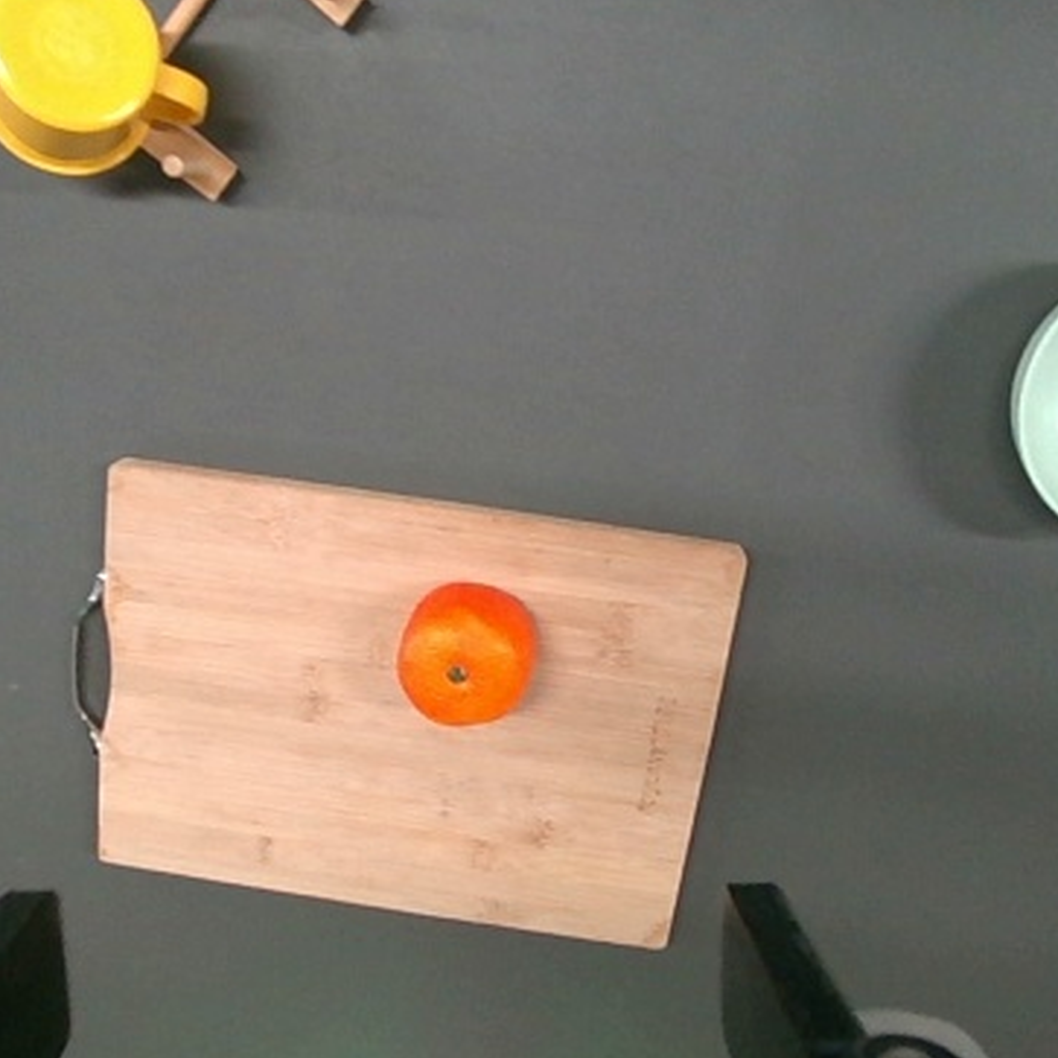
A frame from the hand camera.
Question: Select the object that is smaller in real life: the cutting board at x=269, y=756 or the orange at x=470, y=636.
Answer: The orange.

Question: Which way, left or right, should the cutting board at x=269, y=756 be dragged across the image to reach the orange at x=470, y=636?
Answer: Right.

